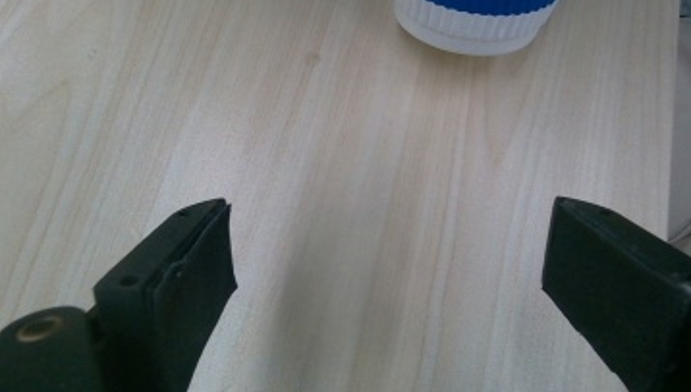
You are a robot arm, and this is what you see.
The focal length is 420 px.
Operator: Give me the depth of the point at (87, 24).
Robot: 16.4 cm
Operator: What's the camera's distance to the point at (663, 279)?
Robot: 6.5 cm
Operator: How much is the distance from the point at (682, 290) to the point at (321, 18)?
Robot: 15.2 cm
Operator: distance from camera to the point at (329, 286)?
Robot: 14.7 cm
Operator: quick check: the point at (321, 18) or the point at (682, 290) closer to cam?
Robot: the point at (682, 290)
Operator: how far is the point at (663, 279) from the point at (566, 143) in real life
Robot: 11.2 cm
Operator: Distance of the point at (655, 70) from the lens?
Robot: 17.6 cm
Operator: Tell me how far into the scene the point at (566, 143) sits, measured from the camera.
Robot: 16.5 cm
